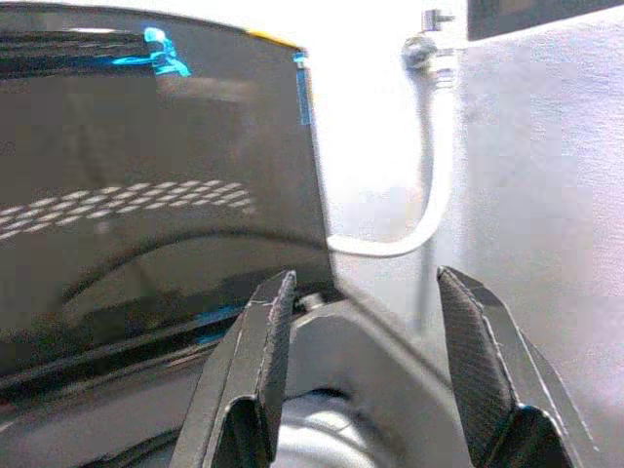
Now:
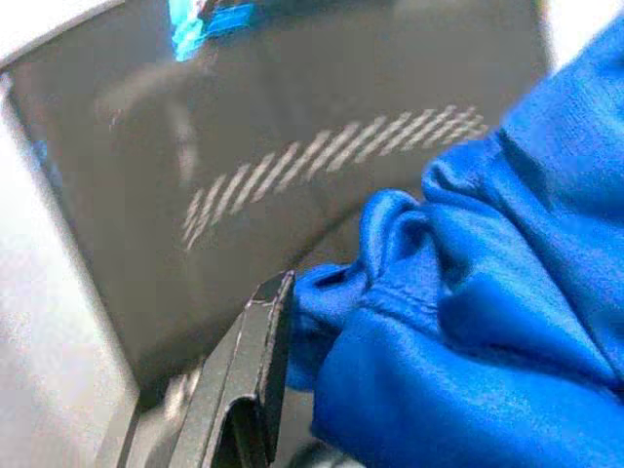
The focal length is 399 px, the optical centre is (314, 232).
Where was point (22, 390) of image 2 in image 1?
out of view
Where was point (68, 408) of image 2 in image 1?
out of view
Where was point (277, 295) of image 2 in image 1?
on the gripper
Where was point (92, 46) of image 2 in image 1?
out of view
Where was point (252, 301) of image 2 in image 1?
on the gripper
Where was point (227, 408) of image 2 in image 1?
on the gripper
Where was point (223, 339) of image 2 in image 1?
on the gripper
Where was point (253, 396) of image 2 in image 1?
on the gripper
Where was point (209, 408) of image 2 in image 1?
on the gripper
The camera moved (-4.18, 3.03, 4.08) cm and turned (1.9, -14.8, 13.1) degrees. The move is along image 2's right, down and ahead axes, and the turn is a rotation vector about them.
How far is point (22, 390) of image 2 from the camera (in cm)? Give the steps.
Match in image 1: out of view, so can't triangulate
Depth ≈ 39.3 cm
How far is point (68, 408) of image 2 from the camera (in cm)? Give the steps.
Match in image 1: out of view, so can't triangulate
Depth ≈ 42.1 cm
